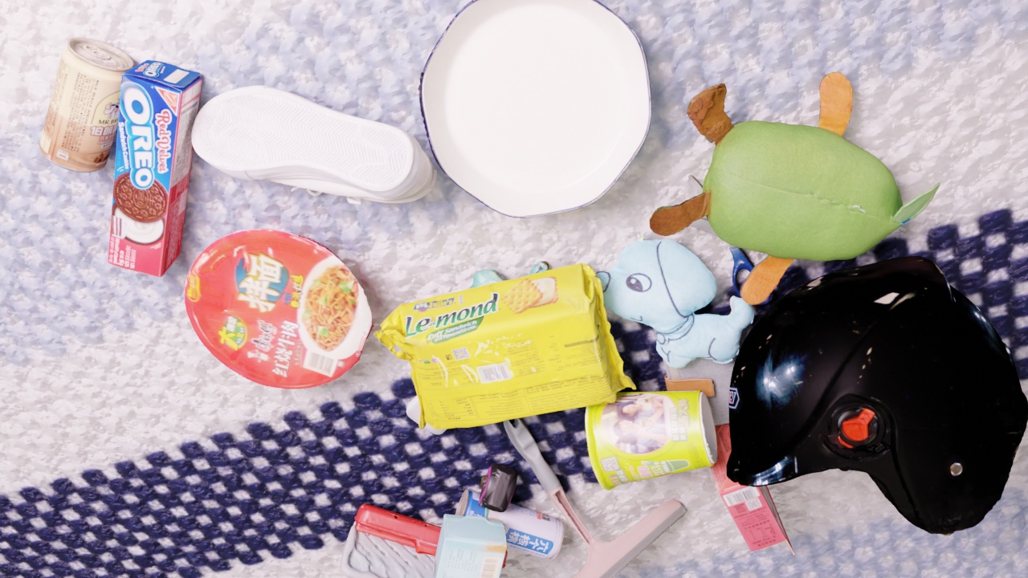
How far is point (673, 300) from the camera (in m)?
0.742
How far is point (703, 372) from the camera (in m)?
0.807
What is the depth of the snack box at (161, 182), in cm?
72.6
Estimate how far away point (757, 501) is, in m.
0.831
